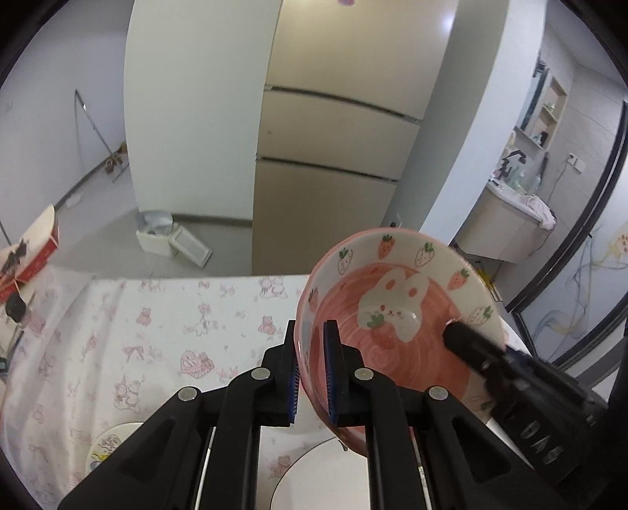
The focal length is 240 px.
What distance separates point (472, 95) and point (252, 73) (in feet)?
3.271

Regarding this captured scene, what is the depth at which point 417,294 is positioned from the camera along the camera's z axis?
0.472ft

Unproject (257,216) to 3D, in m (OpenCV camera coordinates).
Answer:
(-0.217, -0.184, 0.899)

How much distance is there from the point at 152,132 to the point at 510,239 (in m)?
2.207

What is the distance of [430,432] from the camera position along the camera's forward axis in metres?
0.053

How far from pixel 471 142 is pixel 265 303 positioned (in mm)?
977

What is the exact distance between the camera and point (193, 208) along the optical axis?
141.6 cm

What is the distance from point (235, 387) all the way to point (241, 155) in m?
1.348

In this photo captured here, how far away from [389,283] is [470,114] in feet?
3.268

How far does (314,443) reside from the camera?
0.223 m

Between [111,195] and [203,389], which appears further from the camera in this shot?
[111,195]

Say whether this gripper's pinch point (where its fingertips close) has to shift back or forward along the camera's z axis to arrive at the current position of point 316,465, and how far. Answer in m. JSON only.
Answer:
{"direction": "forward", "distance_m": 0.063}

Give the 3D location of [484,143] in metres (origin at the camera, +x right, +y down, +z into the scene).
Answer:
(0.709, -0.504, 0.724)

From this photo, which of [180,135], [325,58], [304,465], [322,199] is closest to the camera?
[304,465]

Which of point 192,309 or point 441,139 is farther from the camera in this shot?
point 441,139

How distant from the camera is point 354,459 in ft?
0.681

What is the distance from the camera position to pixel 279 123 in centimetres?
64.5

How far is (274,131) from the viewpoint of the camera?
2.171 ft

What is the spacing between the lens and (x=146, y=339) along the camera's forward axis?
261 mm

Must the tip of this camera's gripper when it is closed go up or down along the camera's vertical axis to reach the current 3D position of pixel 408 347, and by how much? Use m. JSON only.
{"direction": "down", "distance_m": 0.020}

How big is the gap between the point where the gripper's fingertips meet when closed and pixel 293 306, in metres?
0.229

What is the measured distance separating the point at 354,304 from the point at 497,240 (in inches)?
56.73

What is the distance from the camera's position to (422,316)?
0.145 m

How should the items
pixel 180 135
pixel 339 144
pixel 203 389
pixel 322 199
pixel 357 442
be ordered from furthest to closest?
1. pixel 180 135
2. pixel 322 199
3. pixel 339 144
4. pixel 203 389
5. pixel 357 442

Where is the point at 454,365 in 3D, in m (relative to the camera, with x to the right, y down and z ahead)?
(0.086, 0.061, 0.120)

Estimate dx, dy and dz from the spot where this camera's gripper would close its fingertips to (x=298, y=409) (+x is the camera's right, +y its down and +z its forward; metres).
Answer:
(-0.019, 0.139, 0.120)

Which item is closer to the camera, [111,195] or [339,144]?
[339,144]
